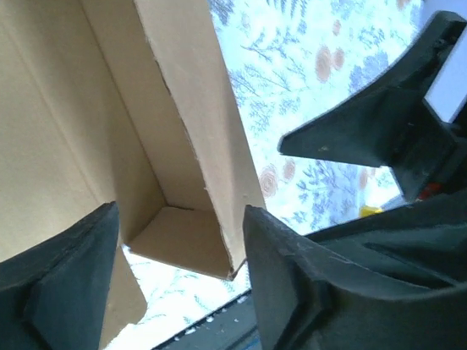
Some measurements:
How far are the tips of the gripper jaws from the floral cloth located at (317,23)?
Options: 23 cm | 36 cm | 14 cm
36 cm
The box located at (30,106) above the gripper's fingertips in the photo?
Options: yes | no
yes
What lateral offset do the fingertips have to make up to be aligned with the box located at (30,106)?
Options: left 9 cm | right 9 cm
left 9 cm
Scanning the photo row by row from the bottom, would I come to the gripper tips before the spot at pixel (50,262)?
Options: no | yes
no
